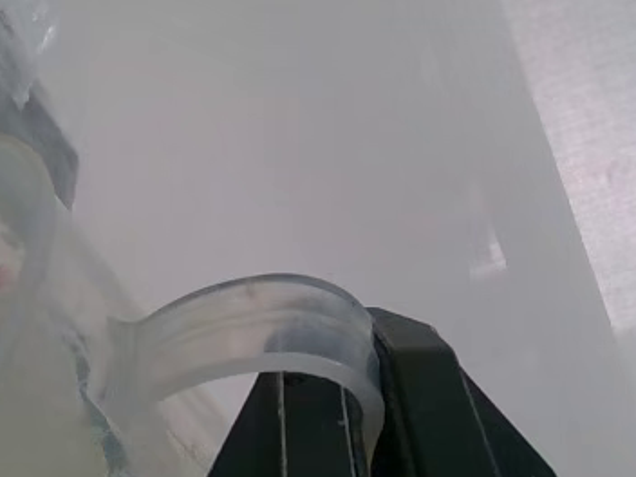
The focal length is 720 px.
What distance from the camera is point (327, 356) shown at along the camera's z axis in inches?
3.03

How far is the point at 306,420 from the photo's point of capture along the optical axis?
70 mm

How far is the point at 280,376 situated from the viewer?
76 mm

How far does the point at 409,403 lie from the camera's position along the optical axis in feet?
0.237

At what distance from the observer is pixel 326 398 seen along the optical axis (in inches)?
2.87
